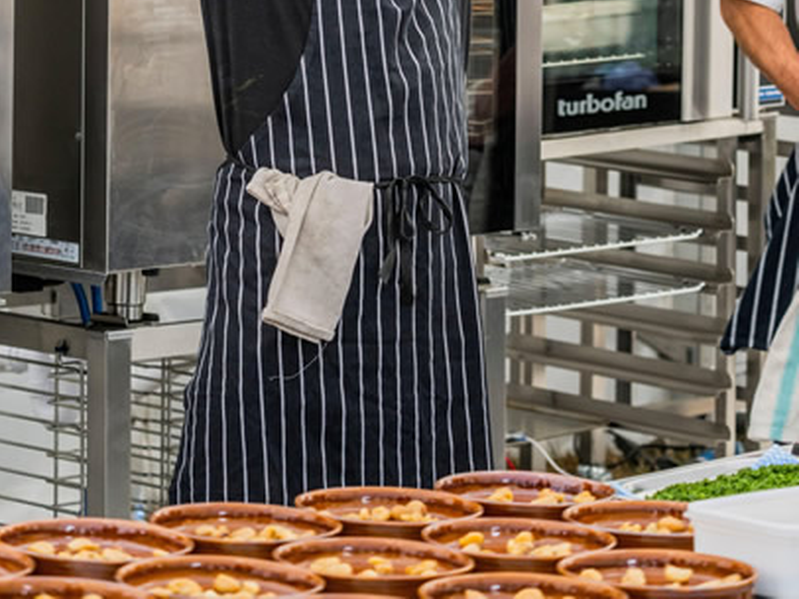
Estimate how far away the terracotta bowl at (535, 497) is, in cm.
335.8
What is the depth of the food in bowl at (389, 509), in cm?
325.2
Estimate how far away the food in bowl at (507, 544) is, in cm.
313.4
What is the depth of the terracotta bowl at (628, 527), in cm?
322.3
